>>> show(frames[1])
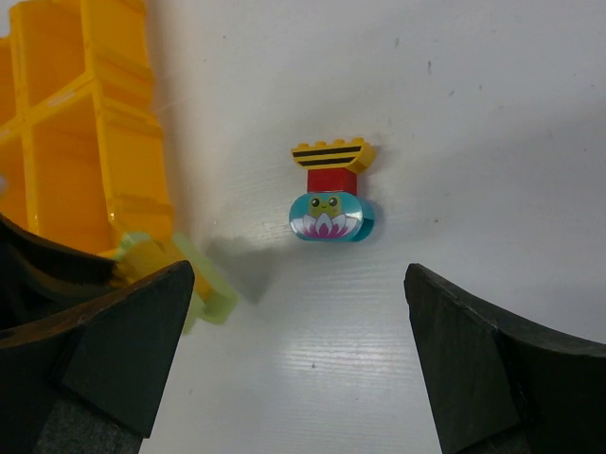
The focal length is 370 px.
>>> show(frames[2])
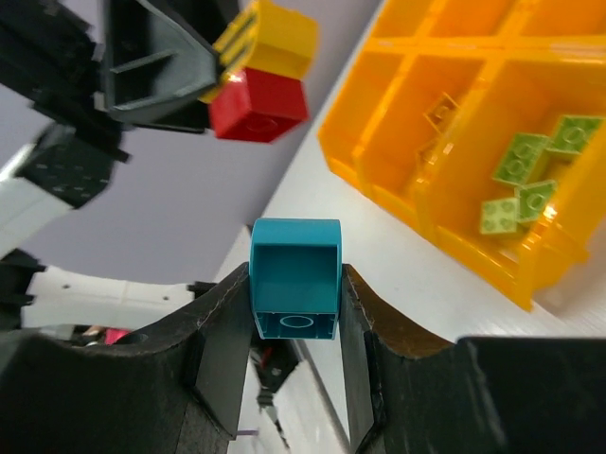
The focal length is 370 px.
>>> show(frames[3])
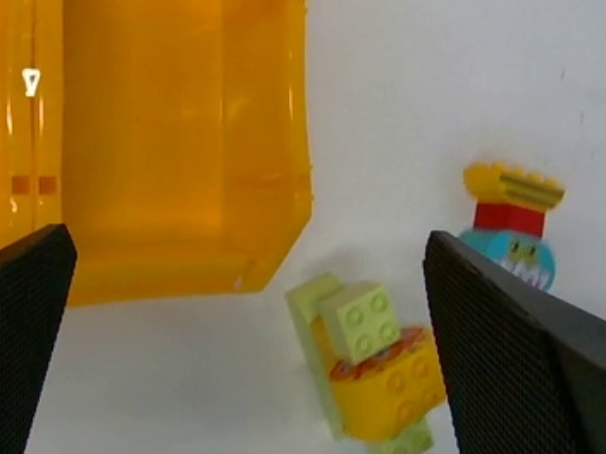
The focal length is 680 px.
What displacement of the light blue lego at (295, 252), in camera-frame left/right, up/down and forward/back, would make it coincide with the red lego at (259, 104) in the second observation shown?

1.5cm to the left, then 5.8cm up, then 1.3cm forward

